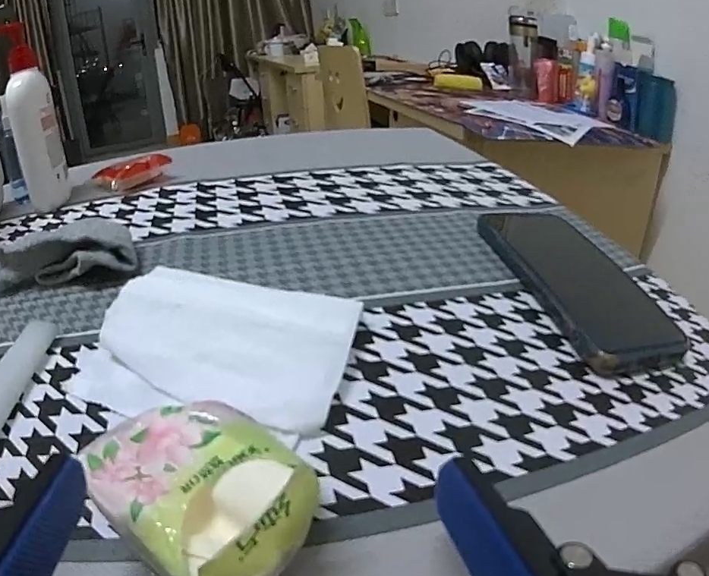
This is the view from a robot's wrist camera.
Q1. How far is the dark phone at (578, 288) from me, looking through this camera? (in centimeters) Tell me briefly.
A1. In this image, the depth of the dark phone at (578, 288) is roughly 24.7 centimeters.

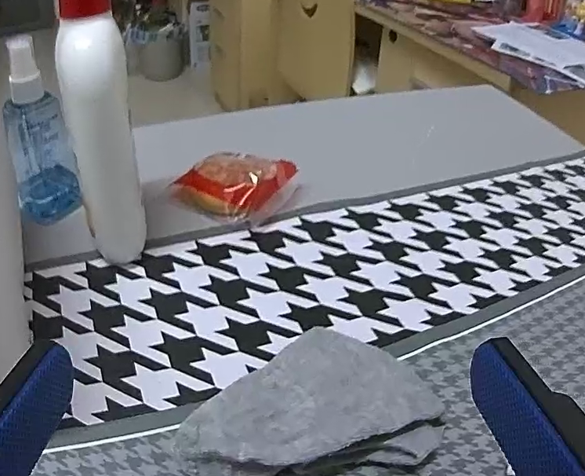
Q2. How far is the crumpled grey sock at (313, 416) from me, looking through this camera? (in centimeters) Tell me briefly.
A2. In this image, the depth of the crumpled grey sock at (313, 416) is roughly 18.8 centimeters.

